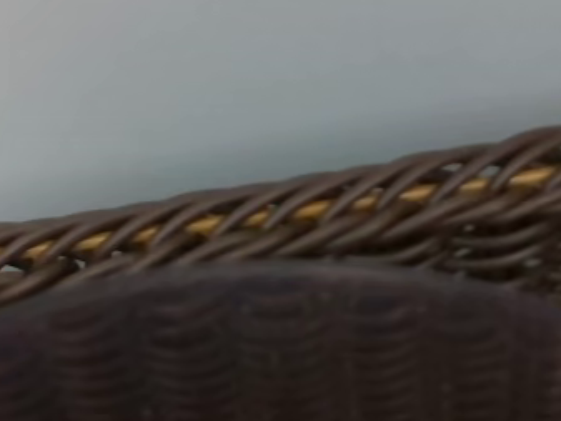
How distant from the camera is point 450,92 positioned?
1.070 ft

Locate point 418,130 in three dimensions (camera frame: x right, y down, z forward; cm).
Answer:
(4.4, -2.5, 33.0)

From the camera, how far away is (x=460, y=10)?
0.315 meters

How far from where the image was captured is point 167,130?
12.44 inches

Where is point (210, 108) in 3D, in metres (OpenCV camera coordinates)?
(-0.022, -0.031, 0.316)

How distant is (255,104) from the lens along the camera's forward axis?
1.040 feet

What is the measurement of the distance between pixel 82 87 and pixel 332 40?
0.253 feet

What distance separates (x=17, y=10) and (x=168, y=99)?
51 millimetres

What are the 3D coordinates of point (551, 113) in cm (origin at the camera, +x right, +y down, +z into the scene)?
(8.7, -3.1, 33.5)

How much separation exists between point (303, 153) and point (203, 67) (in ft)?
0.140

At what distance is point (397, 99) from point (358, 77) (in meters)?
0.015

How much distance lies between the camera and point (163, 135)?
316 millimetres

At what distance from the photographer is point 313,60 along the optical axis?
0.315m

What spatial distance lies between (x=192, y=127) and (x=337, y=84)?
4.7 centimetres

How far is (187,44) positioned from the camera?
1.010 feet

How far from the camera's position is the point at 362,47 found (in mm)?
315

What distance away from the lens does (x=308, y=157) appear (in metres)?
0.327
